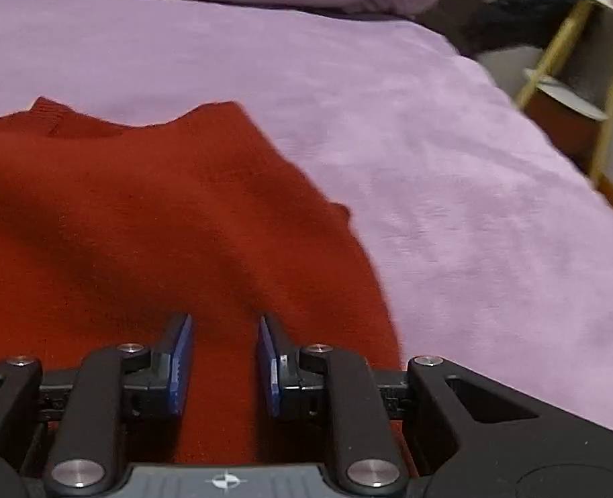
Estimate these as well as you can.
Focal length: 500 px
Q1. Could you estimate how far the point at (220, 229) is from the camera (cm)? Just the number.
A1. 19.0

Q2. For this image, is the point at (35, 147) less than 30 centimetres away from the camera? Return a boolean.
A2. true

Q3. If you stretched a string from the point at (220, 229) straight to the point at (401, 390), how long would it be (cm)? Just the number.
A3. 11.6

